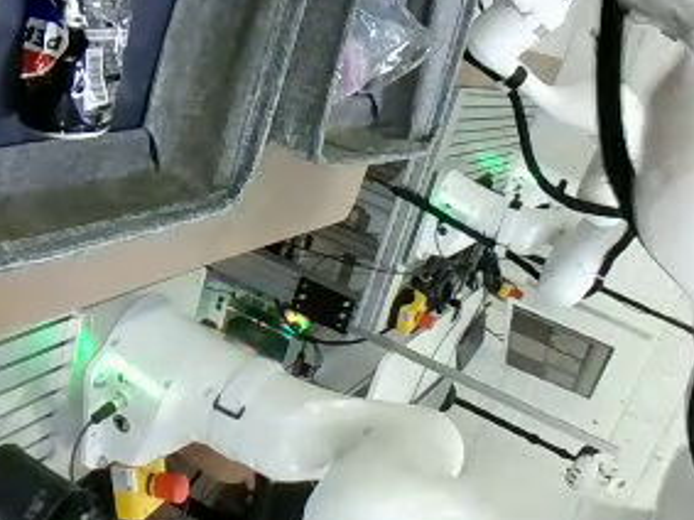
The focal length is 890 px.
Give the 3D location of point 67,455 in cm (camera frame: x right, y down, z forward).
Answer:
(-31.5, 21.7, 95.4)

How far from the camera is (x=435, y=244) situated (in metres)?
2.086

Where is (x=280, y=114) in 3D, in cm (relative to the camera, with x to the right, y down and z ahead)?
(-5.1, -11.5, 69.1)

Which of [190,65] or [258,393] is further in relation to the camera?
[258,393]

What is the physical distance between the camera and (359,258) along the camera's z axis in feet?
6.711

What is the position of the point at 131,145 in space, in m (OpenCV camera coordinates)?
(-0.145, -0.078, 0.588)

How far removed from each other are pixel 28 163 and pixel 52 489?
0.455 meters

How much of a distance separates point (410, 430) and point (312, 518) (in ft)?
0.477

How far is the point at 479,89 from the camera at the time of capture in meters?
2.020

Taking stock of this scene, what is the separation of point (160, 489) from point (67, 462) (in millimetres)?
131

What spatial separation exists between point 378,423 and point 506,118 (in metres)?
1.556

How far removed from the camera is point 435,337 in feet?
8.075

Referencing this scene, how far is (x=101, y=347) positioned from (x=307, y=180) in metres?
0.281

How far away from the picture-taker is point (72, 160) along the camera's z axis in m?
0.539

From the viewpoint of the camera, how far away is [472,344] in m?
3.020

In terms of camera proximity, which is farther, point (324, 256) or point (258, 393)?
point (324, 256)

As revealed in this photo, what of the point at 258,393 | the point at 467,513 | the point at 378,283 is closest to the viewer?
the point at 467,513

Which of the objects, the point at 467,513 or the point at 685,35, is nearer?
the point at 685,35

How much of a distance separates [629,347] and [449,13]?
7.951ft

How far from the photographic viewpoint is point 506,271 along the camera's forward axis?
2.786 metres

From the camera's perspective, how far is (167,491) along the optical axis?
41.19 inches

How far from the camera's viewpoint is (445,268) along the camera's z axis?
2179 millimetres

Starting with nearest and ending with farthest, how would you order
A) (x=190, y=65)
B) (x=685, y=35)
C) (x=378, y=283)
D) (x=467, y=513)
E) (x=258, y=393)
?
(x=685, y=35)
(x=190, y=65)
(x=467, y=513)
(x=258, y=393)
(x=378, y=283)
